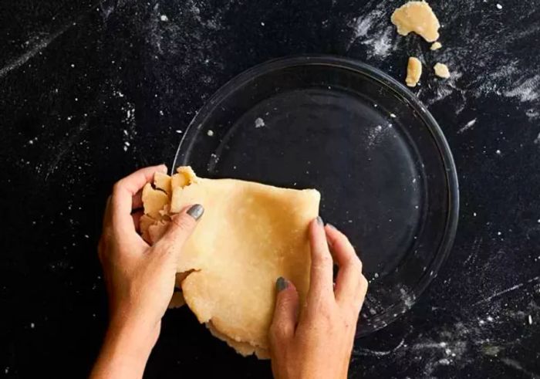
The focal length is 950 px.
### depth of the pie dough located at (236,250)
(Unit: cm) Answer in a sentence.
The distance from the camera to the pie dough located at (236,250) comes out to 84 cm.

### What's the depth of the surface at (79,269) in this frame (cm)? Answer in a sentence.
Looking through the camera, the surface at (79,269) is about 90 cm away.

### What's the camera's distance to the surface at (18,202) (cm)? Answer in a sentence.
The depth at the surface at (18,202) is 90 cm.

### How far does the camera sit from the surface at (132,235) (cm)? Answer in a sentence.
The camera is separated from the surface at (132,235) by 82 cm.

